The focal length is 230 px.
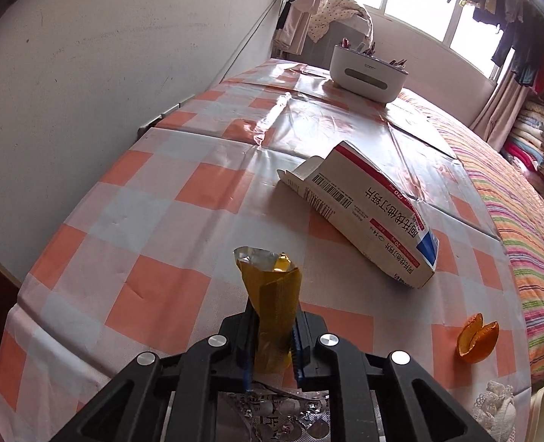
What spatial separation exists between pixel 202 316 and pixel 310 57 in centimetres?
196.3

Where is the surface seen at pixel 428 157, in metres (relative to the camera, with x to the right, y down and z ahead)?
(0.292, -0.124, 0.354)

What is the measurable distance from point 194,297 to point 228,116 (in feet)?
0.83

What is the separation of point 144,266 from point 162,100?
532 millimetres

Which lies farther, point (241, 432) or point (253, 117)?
point (253, 117)

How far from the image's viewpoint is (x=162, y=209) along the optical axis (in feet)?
0.56

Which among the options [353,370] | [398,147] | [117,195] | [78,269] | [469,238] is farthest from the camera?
[398,147]

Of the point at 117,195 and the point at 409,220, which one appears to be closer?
the point at 409,220

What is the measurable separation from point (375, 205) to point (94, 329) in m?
0.22

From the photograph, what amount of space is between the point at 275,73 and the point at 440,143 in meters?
0.46

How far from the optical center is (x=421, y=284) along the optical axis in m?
0.14

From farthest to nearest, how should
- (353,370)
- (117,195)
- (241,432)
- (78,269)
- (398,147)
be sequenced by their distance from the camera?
1. (398,147)
2. (117,195)
3. (78,269)
4. (241,432)
5. (353,370)

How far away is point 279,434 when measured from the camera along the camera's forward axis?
8.0cm

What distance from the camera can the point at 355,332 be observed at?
131mm

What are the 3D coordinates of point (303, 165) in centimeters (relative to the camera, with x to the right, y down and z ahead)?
(3.1, -5.4, 22.2)

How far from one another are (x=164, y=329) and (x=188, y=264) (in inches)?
1.84

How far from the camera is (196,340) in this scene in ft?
0.37

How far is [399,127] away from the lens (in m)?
0.42

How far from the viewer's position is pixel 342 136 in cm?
31.5

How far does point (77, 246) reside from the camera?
0.13m

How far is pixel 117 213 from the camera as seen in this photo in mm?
160

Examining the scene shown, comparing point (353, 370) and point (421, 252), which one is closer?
point (353, 370)

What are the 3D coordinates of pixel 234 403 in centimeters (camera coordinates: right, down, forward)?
(-2.0, 9.4, 9.2)
